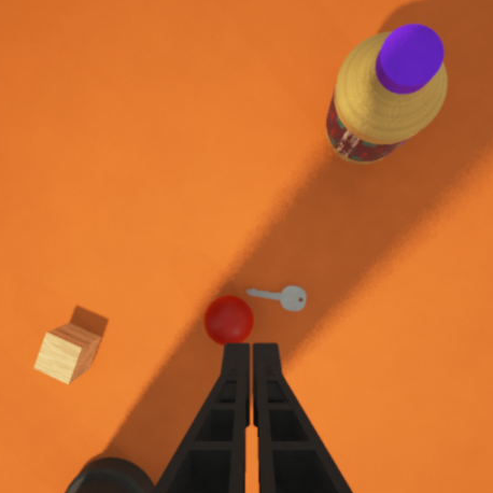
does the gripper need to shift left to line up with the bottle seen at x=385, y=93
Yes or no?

no

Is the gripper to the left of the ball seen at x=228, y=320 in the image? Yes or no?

no

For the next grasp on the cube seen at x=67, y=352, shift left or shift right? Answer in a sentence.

To line up with the cube seen at x=67, y=352, the gripper must shift left.

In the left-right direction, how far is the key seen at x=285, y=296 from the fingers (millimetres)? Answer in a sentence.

The horizontal offset in the image from the tool tip to the key seen at x=285, y=296 is 31 millimetres to the right.

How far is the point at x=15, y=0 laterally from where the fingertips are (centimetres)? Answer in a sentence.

Laterally, the point at x=15, y=0 lies away from the gripper tips by 22.3 centimetres to the left.

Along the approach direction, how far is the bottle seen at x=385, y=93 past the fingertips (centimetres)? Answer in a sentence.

Moving straight along its axis, the tool tip reaches the level of the bottle seen at x=385, y=93 after 9.0 centimetres.

